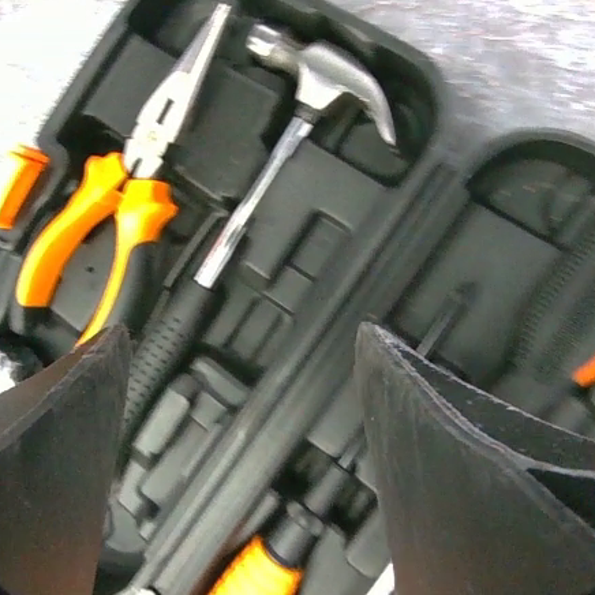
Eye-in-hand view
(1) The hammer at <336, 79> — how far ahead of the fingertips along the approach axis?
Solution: 11.5 cm
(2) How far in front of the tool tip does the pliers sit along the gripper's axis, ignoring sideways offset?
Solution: 9.5 cm
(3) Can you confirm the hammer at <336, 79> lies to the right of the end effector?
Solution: yes
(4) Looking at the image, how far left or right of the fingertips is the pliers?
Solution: 4.9 cm to the left
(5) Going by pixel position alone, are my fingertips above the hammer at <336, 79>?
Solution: no
